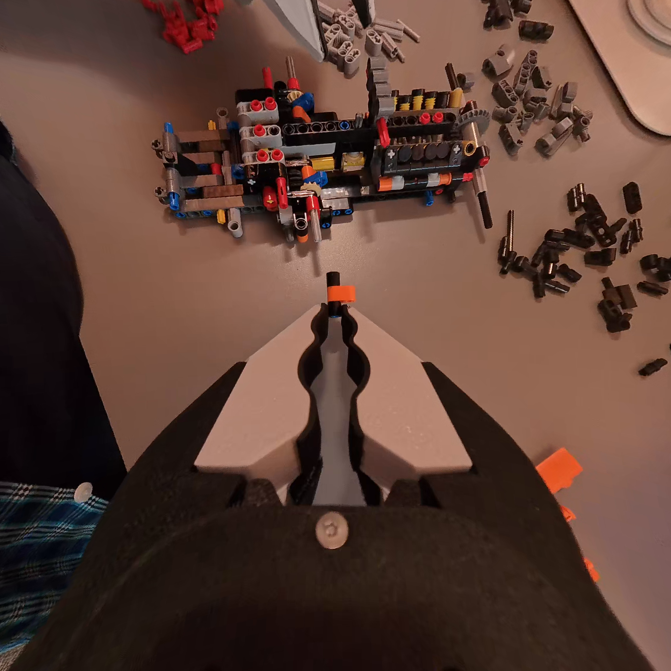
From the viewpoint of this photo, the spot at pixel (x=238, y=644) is 1.5 inches away.
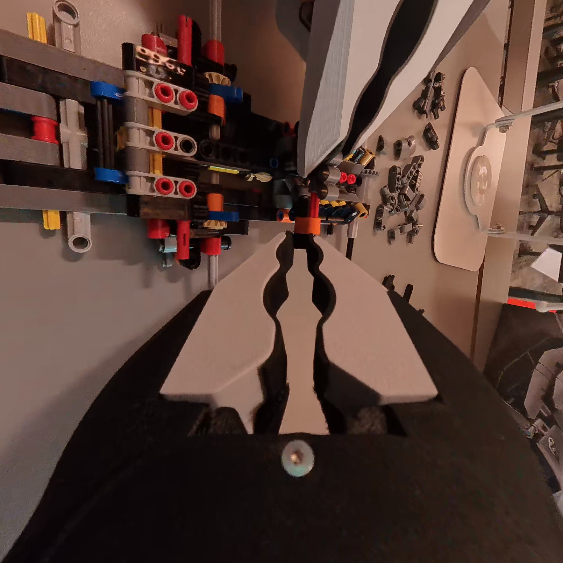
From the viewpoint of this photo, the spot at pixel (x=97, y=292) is 5.1 inches away.
